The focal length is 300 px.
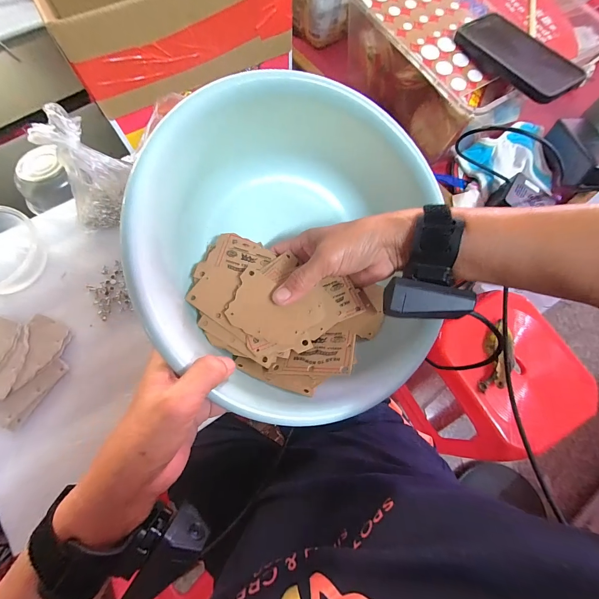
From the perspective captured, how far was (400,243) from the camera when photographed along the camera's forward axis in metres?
0.252

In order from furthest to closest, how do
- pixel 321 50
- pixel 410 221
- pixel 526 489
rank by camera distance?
pixel 526 489 → pixel 321 50 → pixel 410 221

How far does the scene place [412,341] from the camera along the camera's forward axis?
30.8 cm

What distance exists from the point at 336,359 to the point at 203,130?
0.226m

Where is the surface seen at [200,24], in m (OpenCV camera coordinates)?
(-0.119, -0.331, 0.357)

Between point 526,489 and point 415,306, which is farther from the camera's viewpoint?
point 526,489

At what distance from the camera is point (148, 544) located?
0.664ft

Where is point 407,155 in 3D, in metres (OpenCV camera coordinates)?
(0.110, -0.148, 0.305)

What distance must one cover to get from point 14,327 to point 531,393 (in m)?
0.927

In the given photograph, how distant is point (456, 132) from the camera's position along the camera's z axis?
44.2 centimetres

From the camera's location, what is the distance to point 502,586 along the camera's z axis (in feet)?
0.484

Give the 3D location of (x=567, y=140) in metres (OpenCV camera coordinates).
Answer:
(0.447, -0.265, 0.499)

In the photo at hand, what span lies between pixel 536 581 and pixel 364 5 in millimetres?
623

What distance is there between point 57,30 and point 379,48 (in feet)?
1.439

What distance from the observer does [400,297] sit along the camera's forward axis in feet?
0.824

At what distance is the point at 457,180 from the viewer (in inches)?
20.28

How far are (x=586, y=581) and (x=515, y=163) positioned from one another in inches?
23.96

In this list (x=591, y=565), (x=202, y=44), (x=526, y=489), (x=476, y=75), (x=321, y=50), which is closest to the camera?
(x=591, y=565)

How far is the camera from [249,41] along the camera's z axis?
40.1 cm

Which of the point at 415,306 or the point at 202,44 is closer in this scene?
the point at 415,306

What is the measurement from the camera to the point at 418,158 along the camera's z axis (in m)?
0.304

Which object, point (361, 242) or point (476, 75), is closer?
point (361, 242)

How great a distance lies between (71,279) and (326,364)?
1.213ft
